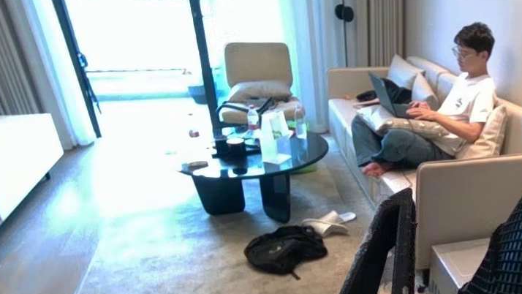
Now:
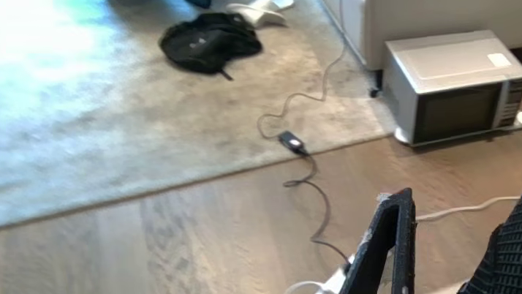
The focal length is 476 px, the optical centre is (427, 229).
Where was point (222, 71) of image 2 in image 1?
[292, 272]
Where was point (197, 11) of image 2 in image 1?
[278, 225]
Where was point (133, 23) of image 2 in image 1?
[226, 235]
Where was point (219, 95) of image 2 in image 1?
[287, 292]
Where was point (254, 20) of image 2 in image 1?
[323, 230]
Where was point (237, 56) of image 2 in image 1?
[305, 260]
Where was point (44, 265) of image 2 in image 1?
out of view
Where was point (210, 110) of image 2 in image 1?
out of view
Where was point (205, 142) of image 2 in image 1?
out of view
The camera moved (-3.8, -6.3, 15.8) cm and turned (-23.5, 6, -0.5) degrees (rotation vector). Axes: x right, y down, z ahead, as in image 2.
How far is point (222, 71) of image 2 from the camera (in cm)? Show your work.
Same point in image 1: (292, 272)
Lens distortion: small
With the camera's turn undone = (292, 272) rotated by (23.5, -6, 0.5) degrees = (228, 67)
Parallax in x = 228 - 222 = 6 px, too small to triangulate
Estimated depth ≈ 199.0 cm
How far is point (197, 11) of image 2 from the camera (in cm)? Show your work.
Same point in image 1: (278, 225)
Lens distortion: small
With the camera's turn undone = (278, 225) rotated by (23.5, -6, 0.5) degrees = (204, 10)
Parallax in x = 204 - 197 = 7 px, too small to triangulate
Estimated depth ≈ 221.3 cm
